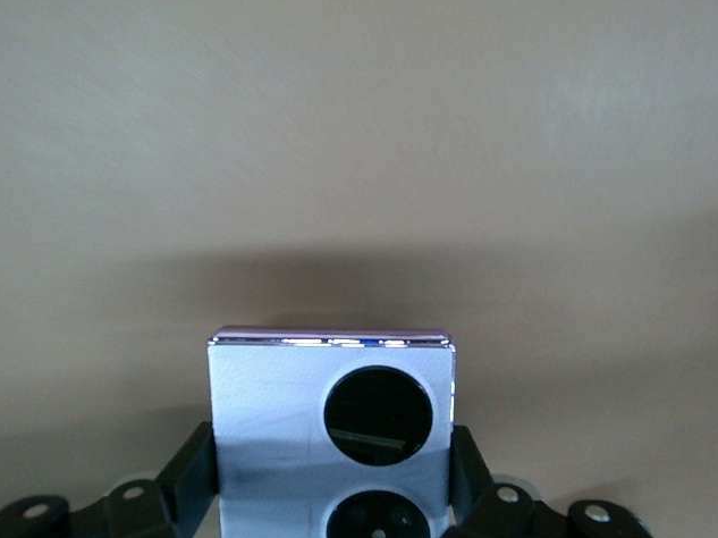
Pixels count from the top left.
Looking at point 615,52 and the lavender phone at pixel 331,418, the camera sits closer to the lavender phone at pixel 331,418.
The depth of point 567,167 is 8 inches.
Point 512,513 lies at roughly 4 inches from the camera.
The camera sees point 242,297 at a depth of 7 inches.
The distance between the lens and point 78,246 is 6 inches.
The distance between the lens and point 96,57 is 6 inches.
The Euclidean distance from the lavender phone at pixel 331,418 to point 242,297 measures 3 inches.
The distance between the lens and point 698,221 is 9 inches.
